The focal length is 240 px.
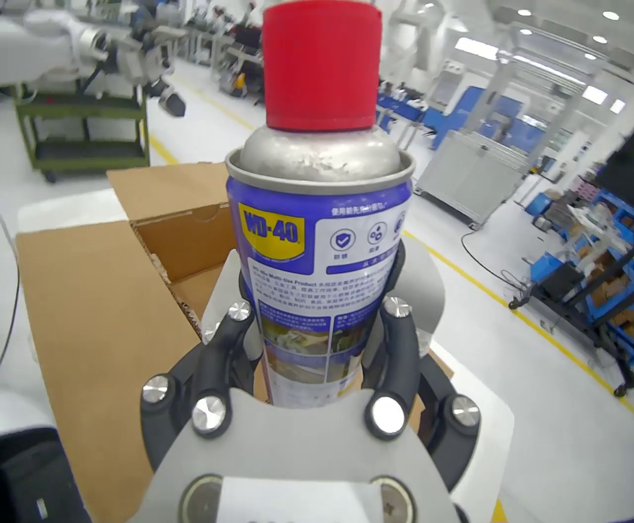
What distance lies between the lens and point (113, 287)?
236mm

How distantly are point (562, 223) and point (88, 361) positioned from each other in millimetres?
5365

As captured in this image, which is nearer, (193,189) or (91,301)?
(91,301)

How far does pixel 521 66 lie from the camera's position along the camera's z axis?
2.899 metres

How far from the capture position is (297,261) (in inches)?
2.78

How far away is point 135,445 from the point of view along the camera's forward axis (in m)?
0.157

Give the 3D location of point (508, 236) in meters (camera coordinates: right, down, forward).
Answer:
(2.731, -0.240, 3.063)

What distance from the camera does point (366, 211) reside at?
0.064 m

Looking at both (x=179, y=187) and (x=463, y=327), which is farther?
(x=463, y=327)

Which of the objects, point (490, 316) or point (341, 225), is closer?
point (341, 225)

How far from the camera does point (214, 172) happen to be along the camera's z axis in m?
0.449

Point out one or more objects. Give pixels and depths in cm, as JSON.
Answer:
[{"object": "box", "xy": [168, 217], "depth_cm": 35.1}, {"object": "spray can", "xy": [319, 234], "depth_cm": 6.5}]

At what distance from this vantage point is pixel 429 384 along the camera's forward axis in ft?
0.243

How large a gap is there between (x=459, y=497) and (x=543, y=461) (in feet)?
4.409

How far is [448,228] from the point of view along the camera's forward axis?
8.843 feet

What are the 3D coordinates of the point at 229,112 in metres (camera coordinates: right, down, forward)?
(-1.119, -1.992, 3.214)

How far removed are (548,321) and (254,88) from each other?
5.024m

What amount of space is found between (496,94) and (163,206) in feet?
15.032
